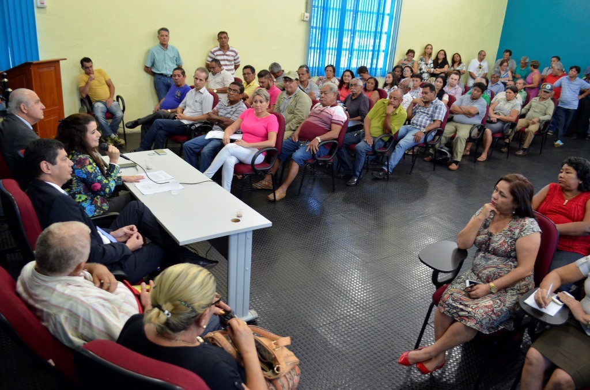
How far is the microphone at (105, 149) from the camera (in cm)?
311.1
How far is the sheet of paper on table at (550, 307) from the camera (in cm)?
198.9
